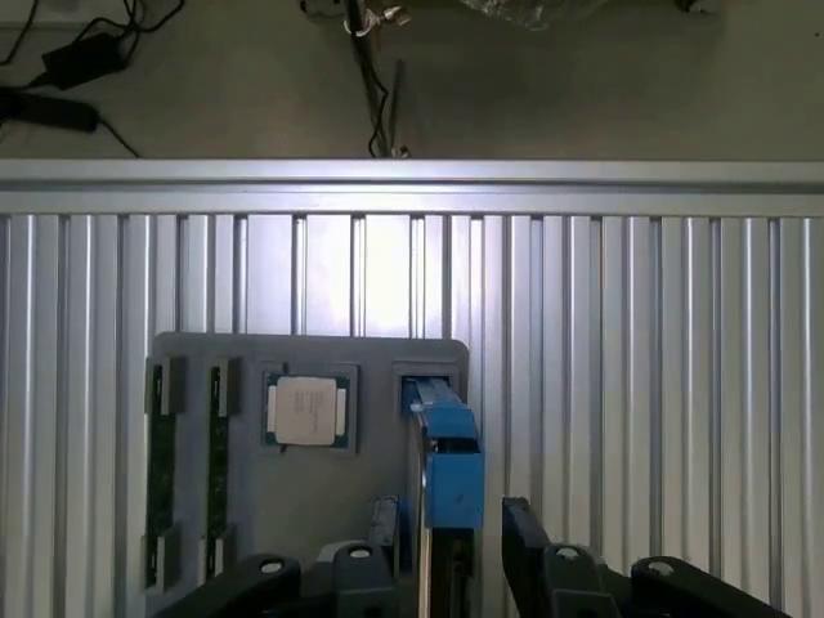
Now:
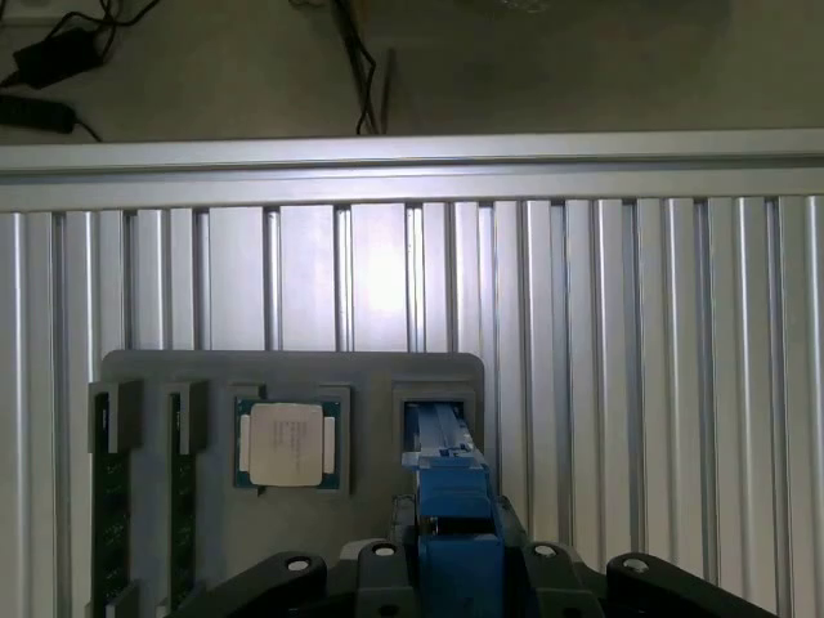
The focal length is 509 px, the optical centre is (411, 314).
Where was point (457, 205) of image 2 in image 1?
[454, 218]
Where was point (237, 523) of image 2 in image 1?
[263, 476]
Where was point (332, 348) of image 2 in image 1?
[347, 333]
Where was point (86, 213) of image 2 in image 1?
[146, 216]
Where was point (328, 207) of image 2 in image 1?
[347, 216]
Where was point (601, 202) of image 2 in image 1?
[574, 219]
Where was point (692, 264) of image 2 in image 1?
[647, 273]
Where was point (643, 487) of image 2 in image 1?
[601, 457]
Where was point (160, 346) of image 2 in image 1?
[204, 330]
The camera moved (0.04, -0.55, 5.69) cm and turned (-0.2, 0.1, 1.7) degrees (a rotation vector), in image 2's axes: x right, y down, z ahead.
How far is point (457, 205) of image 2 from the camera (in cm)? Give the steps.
In image 1: (454, 218)
Lens distortion: small
Without the rotation = (454, 218) rotated by (0.2, -0.1, -1.7) degrees = (450, 215)
Parallax in y = 215 - 205 = 10 px
Pixels from centre = 215 - 314 = -99 px
Depth = (focal length × move down - pixels from centre × move ahead) / parallax = (509 × (-0.55) - (-99) × 5.69) / 10 = (-279.95 - (-563.31)) / 10 = 283.36 / 10 = 28.3 cm
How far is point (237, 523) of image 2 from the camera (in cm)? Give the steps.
In image 1: (263, 476)
Lens distortion: small
Without the rotation = (263, 476) rotated by (0.2, -0.1, -1.7) degrees = (267, 478)
Parallax in y = 478 - 523 = -45 px
Pixels from centre = 478 - 314 = 164 px
Depth = (focal length × move down - pixels from centre × move ahead) / parallax = (509 × (-0.55) - 164 × 5.69) / (-45) = (-279.95 - 933.16) / (-45) = -1213.11 / (-45) = 27.0 cm
